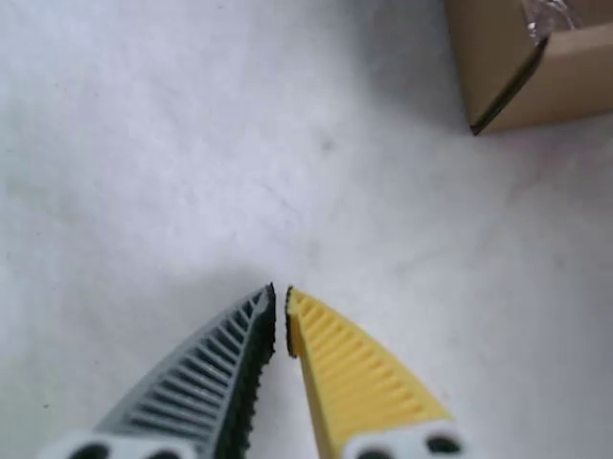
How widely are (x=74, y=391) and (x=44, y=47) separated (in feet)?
0.529

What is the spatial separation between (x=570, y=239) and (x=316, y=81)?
0.388 feet

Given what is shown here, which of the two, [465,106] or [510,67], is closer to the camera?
[510,67]

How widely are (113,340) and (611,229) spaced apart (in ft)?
0.660

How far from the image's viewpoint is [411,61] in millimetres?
182

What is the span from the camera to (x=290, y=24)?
190mm

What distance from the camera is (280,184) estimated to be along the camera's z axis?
183mm

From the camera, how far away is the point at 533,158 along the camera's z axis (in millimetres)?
167

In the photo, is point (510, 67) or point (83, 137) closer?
point (510, 67)

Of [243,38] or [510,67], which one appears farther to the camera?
[243,38]

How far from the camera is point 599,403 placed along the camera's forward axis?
0.498ft

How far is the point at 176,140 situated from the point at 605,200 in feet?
0.572

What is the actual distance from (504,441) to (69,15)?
0.264 m

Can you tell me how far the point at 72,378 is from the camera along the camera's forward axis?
0.184 meters

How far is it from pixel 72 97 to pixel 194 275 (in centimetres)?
10.5

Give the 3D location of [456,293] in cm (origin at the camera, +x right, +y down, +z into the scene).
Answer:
(5.8, 2.3, 16.7)

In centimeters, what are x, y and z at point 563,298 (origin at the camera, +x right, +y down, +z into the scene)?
(9.5, 2.4, 16.0)

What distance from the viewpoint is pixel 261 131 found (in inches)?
7.38

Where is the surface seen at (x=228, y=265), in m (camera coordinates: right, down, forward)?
(-0.032, 0.014, 0.181)

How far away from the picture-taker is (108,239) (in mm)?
190

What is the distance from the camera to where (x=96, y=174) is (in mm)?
195
